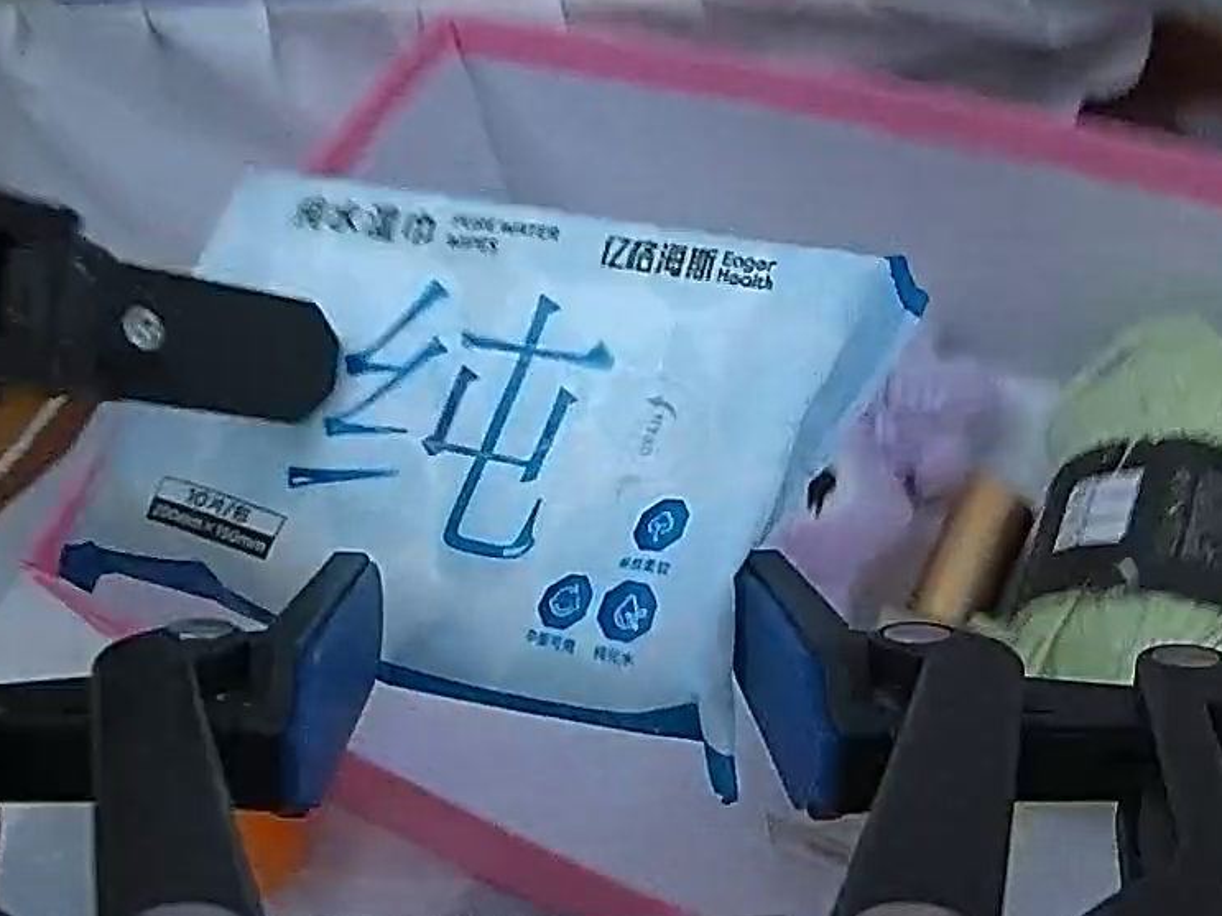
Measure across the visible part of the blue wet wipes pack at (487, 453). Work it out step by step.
Physical span: about 6.5 cm
Edge pixels: (415, 687), (562, 215)
Apparent span = sqrt((562 - 415)^2 + (687 - 215)^2) = 494 px
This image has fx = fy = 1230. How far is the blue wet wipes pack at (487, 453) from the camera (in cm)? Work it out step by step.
Distance from the camera = focal length * physical span / apparent span = 1230 * 6.5 / 494 = 16.2 cm
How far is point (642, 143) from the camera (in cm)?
36.6
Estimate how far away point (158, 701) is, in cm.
8.3
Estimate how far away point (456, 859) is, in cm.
27.9
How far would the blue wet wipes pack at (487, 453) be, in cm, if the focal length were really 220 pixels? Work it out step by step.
Distance from the camera = focal length * physical span / apparent span = 220 * 6.5 / 494 = 2.9 cm
